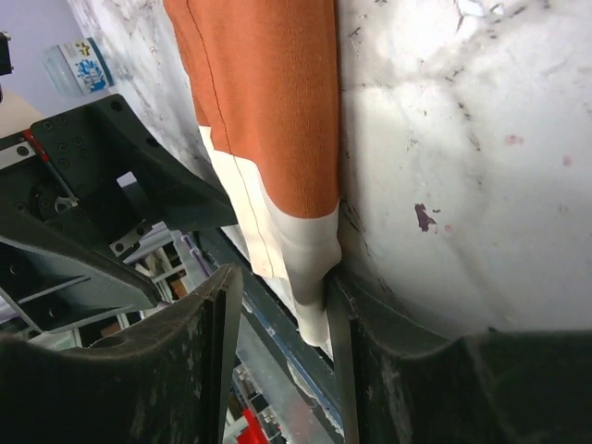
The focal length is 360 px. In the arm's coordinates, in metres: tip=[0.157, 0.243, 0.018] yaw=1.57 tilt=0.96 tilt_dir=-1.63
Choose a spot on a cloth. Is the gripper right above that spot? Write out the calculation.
Cloth: pixel (260, 57)
Where the gripper would land: (317, 253)
Gap right in the picture ≈ -0.001 m
Gap up in the picture ≈ 0.087 m
Picture right, in the arm's axes = (cos(yaw), sin(yaw)) = (cos(1.57), sin(1.57)) = (0.001, 1.000)
Picture up, in the arm's axes = (-sin(yaw), cos(yaw)) = (-1.000, 0.001)
Move = gap right * picture right + gap up * picture up = -0.001 * (0.001, 1.000) + 0.087 * (-1.000, 0.001) = (-0.087, -0.001) m
New position = tip + move = (0.157, 0.243) + (-0.087, -0.001) = (0.070, 0.242) m
Length of the move = sqrt((-0.087)^2 + (-0.001)^2) = 0.087 m
Lined up (within 0.02 m)? 0.087 >= 0.02, so no
